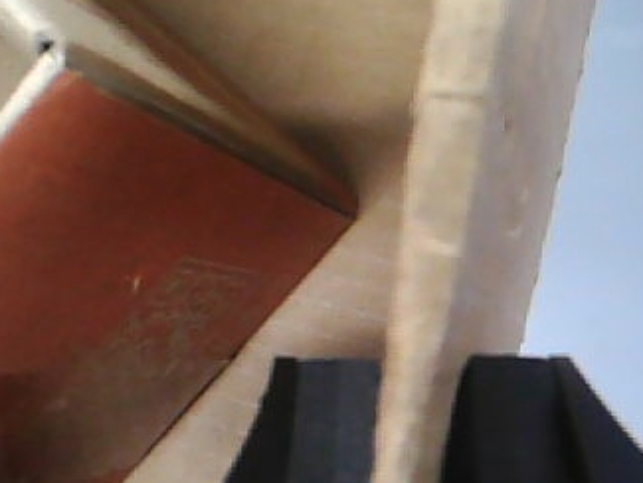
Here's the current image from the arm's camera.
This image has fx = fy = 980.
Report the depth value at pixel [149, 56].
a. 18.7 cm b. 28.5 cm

a

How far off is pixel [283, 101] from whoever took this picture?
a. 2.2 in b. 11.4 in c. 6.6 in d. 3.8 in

b

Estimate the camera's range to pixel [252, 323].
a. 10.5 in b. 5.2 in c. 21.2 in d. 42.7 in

a

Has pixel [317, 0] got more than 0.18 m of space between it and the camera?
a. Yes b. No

a

